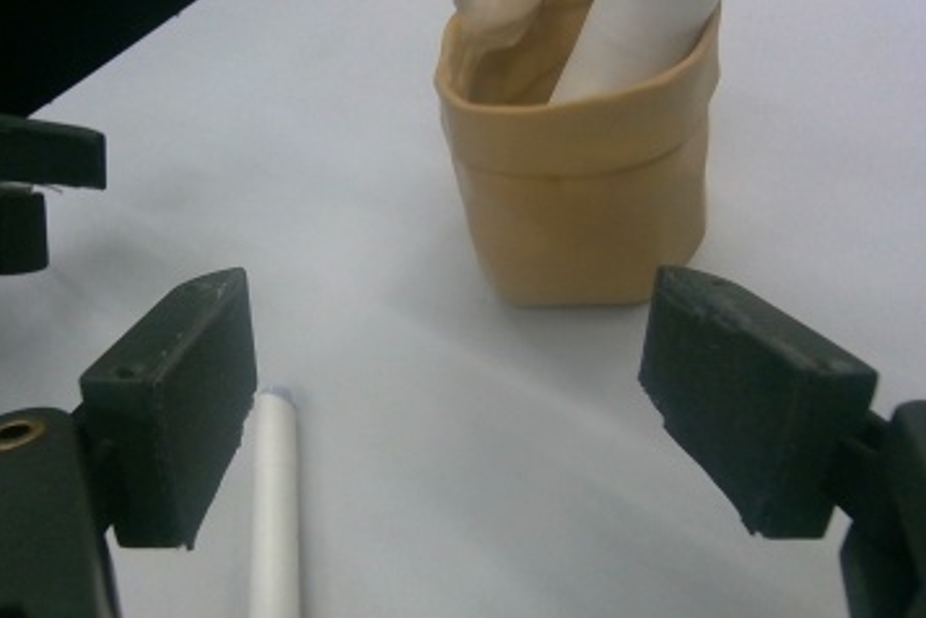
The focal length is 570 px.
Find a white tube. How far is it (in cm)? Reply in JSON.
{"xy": [273, 577], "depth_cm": 14.5}
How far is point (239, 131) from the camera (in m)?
0.31
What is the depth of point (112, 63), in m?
0.43
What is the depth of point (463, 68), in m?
0.15
